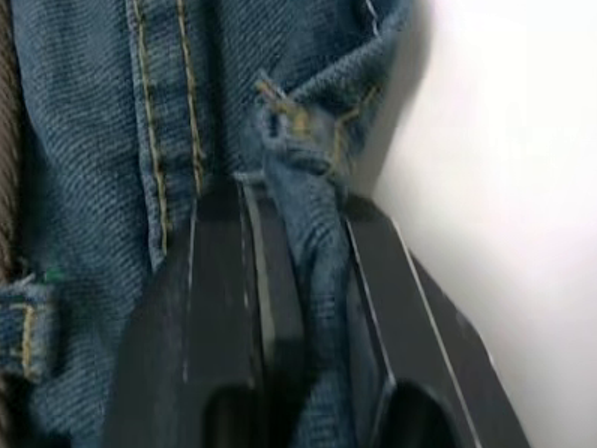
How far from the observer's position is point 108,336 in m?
0.083

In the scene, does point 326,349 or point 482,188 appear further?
point 482,188

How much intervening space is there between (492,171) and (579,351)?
1.13 inches

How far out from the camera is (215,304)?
0.200ft

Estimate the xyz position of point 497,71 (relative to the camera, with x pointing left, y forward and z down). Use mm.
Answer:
(-31, 96, -24)

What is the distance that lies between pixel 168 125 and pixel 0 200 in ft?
0.098

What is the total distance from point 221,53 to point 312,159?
26 mm

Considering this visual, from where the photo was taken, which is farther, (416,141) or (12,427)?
(416,141)

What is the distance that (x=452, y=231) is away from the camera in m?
0.097

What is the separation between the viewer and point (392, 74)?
0.103m

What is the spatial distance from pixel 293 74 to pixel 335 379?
46mm

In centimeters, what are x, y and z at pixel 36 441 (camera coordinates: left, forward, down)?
(3.6, 7.9, 3.0)

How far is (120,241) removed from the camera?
0.086 m

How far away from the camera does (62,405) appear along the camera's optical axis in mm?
80

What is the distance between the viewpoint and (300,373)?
0.065 metres

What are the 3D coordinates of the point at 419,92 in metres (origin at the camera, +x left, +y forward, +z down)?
(-0.020, 0.101, -0.022)

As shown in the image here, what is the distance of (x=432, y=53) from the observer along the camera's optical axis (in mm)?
100

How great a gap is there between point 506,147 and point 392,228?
0.103ft

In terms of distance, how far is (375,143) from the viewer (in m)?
0.104

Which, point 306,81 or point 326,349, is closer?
point 326,349

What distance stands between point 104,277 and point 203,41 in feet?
0.129
